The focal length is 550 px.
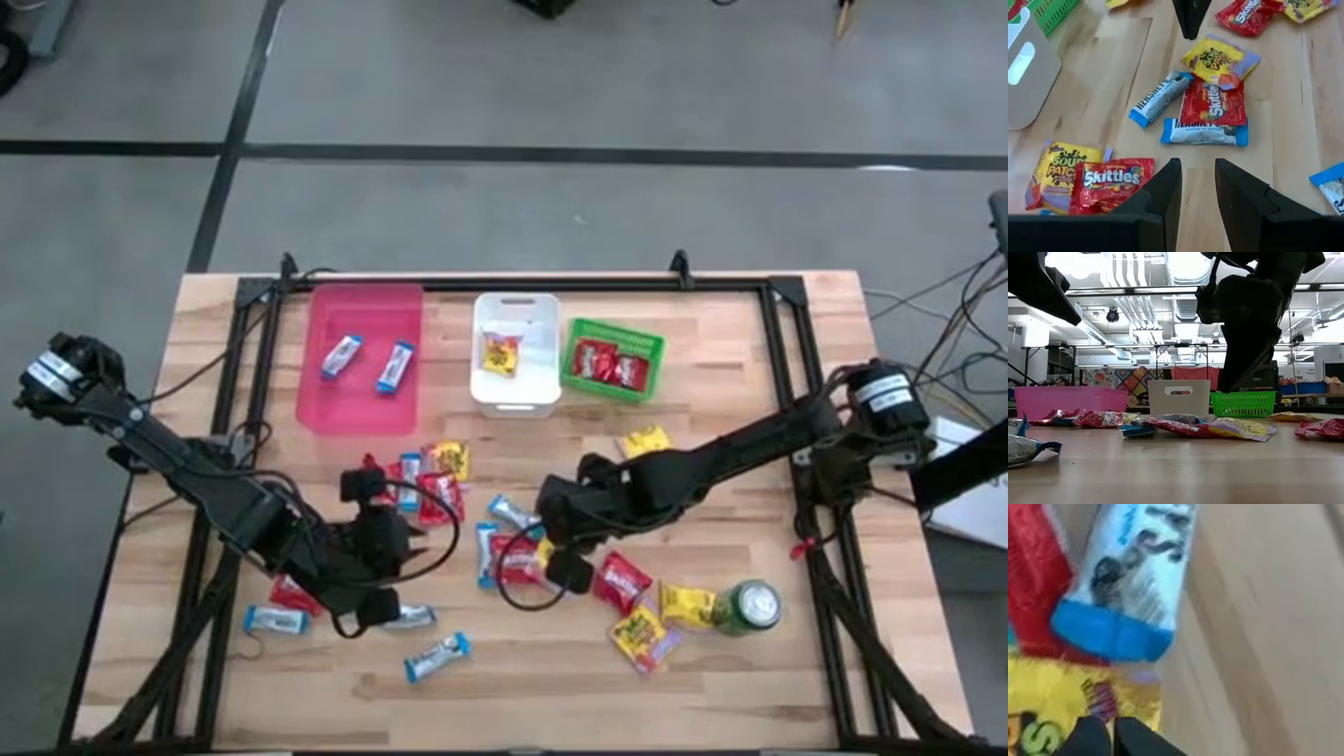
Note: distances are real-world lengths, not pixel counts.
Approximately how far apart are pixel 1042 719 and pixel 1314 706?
74 millimetres

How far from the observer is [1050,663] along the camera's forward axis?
0.146 metres

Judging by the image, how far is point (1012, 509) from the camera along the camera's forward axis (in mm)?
146

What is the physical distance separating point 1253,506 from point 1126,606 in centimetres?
4.9

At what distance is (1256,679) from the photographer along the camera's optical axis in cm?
15.8

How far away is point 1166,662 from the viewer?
15.6cm

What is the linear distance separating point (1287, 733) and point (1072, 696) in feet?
0.196

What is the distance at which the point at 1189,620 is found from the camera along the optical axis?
15.8cm

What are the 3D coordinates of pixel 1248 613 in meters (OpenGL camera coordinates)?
(0.019, 0.005, -0.160)

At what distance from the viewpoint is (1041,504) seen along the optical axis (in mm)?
148

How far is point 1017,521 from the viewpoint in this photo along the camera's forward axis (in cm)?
14.7

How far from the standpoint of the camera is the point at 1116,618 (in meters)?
0.143

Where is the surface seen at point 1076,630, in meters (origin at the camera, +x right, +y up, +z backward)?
(-0.027, 0.000, -0.144)

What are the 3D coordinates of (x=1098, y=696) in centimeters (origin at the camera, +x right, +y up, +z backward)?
(-2.1, -1.7, -14.4)

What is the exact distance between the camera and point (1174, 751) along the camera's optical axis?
3.47 inches

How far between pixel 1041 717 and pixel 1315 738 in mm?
75

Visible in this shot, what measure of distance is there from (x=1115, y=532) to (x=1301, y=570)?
0.055 metres
